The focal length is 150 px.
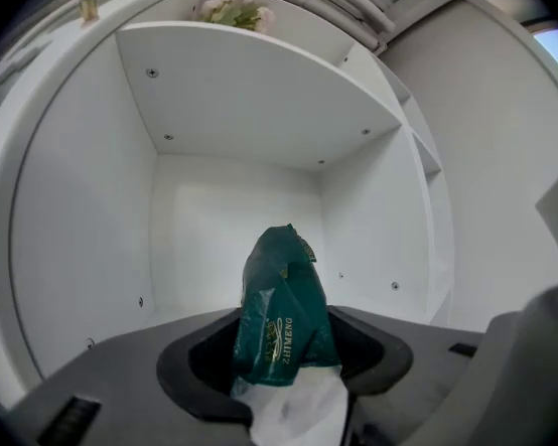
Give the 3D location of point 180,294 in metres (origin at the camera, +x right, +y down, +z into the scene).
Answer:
(-0.192, 0.137, 0.251)

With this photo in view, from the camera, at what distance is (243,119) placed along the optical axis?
0.214 metres

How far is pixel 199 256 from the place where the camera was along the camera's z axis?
0.276 meters

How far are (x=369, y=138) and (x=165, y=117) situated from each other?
1.162 feet

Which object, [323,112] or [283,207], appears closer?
[323,112]

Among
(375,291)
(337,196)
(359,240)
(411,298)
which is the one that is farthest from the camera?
(337,196)

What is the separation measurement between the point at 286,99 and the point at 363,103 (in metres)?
0.113

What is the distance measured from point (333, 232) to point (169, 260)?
0.355 metres

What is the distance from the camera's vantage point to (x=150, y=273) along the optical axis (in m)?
0.235

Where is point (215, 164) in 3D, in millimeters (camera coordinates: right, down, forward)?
(-137, -125, 304)

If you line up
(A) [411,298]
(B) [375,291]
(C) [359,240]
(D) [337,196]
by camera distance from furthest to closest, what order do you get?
(D) [337,196]
(C) [359,240]
(B) [375,291]
(A) [411,298]

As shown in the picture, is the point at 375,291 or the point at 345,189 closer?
the point at 375,291

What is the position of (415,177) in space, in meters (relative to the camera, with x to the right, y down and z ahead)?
(0.212, -0.074, 0.183)

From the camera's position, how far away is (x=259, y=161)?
0.342 m

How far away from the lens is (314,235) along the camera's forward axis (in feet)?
1.235

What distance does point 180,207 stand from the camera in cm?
27.2

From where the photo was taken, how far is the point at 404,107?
0.383 metres

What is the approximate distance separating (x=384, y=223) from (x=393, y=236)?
0.093 feet

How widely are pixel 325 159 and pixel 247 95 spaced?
0.747 ft

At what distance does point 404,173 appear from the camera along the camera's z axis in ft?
0.649

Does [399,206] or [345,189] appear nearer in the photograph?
[399,206]

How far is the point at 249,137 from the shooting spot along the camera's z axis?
26.0 cm

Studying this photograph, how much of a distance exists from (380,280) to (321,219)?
8.02 inches
